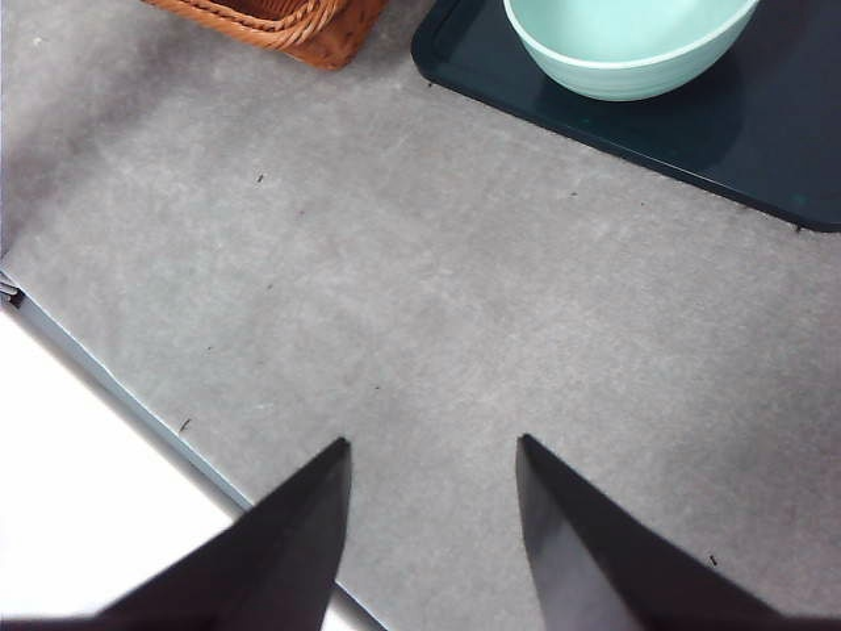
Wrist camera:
Is the target, the dark tray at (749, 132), left or right of where the fingers are?
=> Right
Is the target, the teal bowl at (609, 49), left or right of where the fingers are?
=> Right
depth from camera for the teal bowl
(Unit: millimeters) Roughly is fine. Say it as you would aloud.
=> Three hundred twenty-one millimetres
how far in front of the tool tip is the dark tray, along the approach
(Unit: millimeters) Roughly is fine. Say it as you would aloud.
=> One hundred ninety-four millimetres
